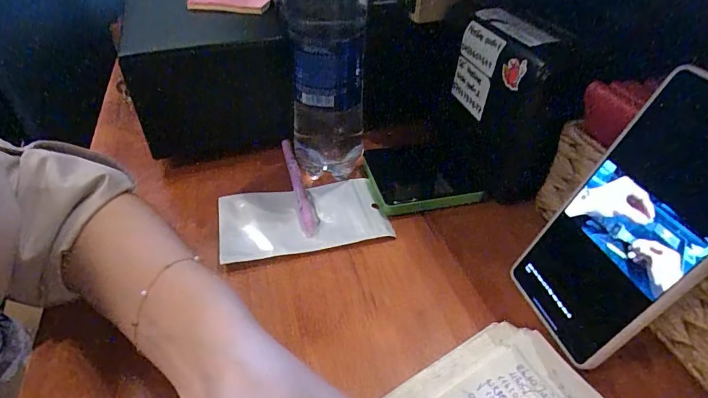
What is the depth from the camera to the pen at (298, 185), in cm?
38.0
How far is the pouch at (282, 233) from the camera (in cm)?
35.2
